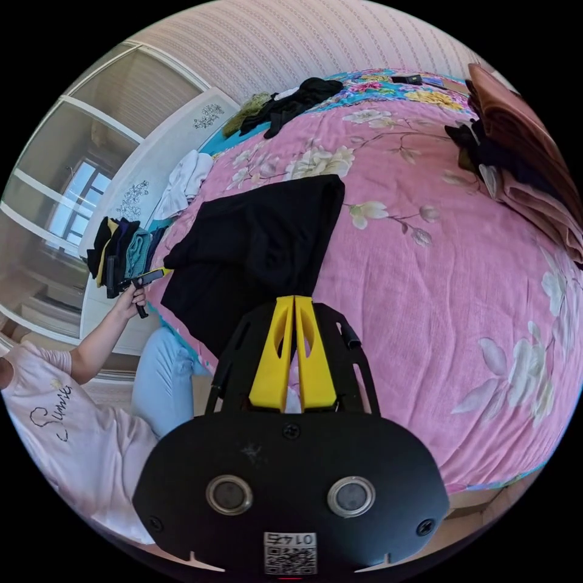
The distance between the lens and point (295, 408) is 19.5 cm.
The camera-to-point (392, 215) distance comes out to 19.2 cm.
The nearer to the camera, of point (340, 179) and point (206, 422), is point (206, 422).
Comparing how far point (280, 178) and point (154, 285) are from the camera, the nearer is point (280, 178).
